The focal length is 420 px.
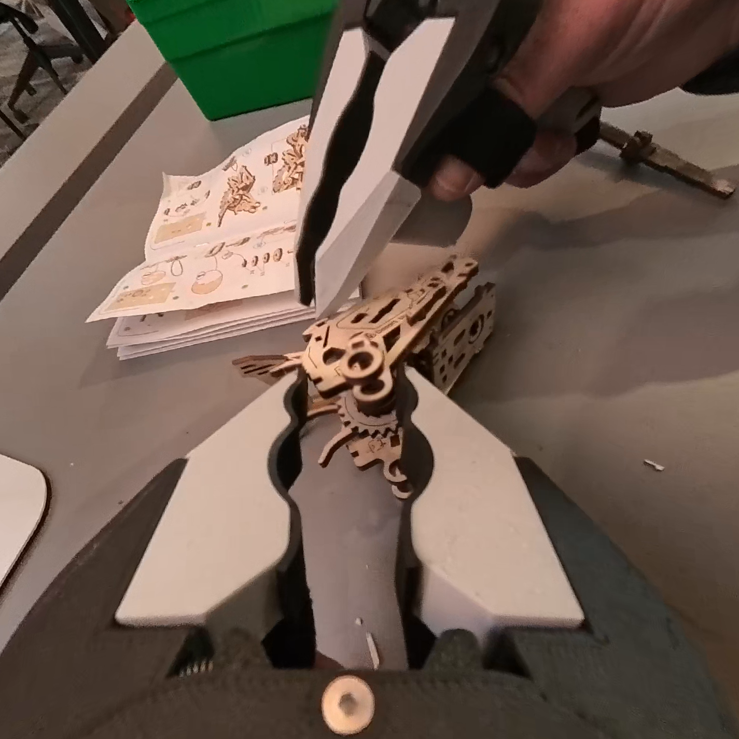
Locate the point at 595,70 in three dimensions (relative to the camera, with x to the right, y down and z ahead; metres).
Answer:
(0.076, -0.100, 0.159)

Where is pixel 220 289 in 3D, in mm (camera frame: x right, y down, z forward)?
(-88, -45, 249)

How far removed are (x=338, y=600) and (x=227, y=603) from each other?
0.12 m

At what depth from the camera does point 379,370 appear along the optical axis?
139 mm

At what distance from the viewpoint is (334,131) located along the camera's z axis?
0.561 ft

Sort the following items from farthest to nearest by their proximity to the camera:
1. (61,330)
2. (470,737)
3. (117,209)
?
(117,209), (61,330), (470,737)

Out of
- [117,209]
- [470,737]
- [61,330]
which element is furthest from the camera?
[117,209]

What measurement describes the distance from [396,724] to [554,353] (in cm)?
17.9

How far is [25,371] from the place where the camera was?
28.6cm

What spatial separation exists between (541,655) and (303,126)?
348 millimetres

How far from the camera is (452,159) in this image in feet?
0.50

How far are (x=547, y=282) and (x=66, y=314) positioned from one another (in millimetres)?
329

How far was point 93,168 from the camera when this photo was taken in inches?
16.71

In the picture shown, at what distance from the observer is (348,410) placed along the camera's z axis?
159 mm

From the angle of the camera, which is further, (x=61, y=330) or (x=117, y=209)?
(x=117, y=209)

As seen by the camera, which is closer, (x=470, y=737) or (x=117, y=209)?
(x=470, y=737)

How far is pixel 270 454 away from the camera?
0.09 metres

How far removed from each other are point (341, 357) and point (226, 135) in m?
0.33

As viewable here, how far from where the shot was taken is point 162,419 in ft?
0.76

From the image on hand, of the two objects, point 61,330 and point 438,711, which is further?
point 61,330

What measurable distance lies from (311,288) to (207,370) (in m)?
0.10

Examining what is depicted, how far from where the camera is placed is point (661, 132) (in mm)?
255

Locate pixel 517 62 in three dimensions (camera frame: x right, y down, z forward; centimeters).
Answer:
(4.6, -9.4, 14.4)
